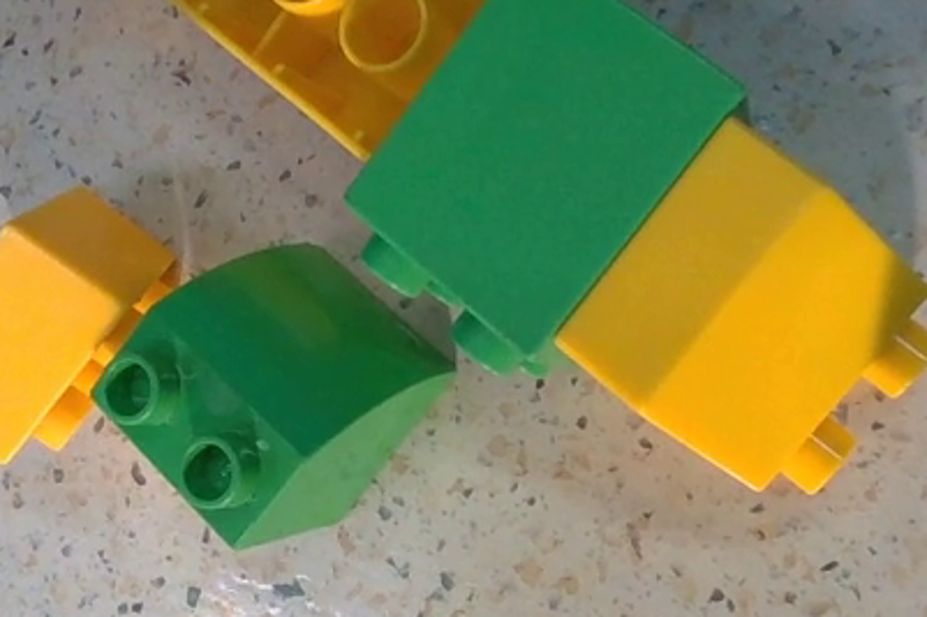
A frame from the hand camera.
Operator: If the green block at (542, 169) got shoved away from the yellow block at (740, 320), would it move to the right from the camera's view?
Robot: No
Operator: In a frame centered on the curved green lego at (267, 380) with image x pointing right, is the x coordinate of the yellow block at (740, 320) negative or positive?
Robot: Positive
Operator: If a pointer landed on the green block at (542, 169) when it was meant for the curved green lego at (267, 380), which direction would correct it, right or left?
Robot: Left
